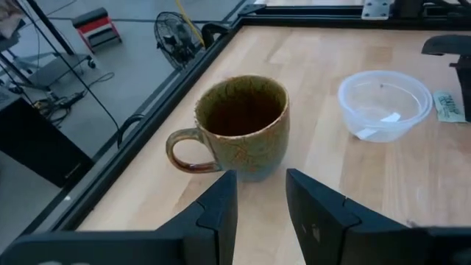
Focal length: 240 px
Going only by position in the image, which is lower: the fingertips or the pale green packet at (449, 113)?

the fingertips

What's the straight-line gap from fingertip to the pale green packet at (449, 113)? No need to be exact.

36 cm

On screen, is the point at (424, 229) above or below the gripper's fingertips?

below

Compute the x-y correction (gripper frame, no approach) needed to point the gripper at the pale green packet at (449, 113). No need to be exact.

right by 29 cm; down by 3 cm

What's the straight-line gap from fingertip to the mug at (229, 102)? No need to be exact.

19 cm

